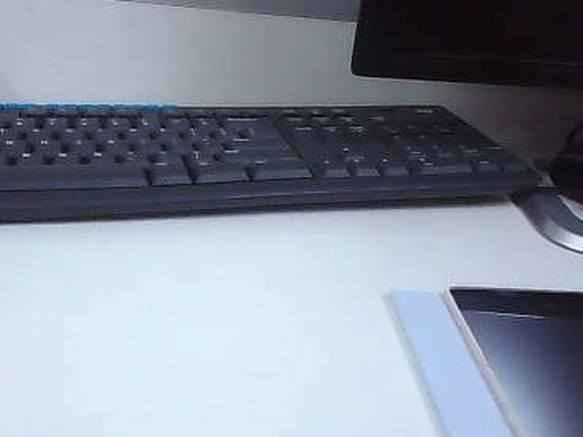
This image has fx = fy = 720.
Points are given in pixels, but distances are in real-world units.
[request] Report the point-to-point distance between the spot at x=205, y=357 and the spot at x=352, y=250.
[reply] ~0.125m
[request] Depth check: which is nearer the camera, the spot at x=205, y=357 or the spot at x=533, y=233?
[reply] the spot at x=205, y=357
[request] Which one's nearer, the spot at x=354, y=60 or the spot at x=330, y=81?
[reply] the spot at x=354, y=60
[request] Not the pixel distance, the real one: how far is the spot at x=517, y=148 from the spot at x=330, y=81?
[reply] ~0.153m
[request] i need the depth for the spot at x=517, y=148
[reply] ~0.557m
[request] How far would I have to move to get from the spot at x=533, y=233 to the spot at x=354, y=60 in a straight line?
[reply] ~0.148m
